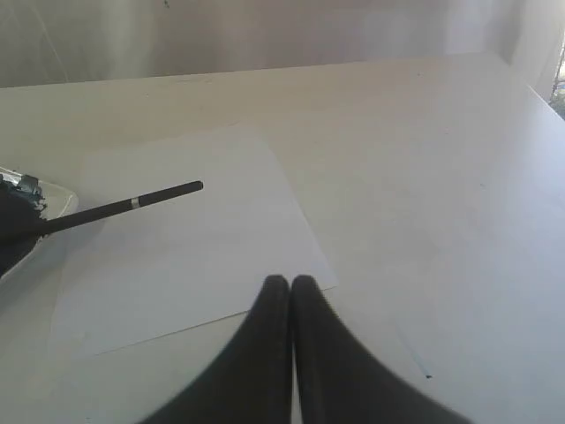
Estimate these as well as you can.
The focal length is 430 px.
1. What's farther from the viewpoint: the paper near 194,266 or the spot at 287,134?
The spot at 287,134
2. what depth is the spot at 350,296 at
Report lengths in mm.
Around 320 mm
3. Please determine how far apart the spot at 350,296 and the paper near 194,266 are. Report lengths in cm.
Around 12.9 cm
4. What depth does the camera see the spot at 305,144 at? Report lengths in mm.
Around 507 mm
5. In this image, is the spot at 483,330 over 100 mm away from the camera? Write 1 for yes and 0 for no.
1
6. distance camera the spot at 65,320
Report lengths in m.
Around 0.325 m
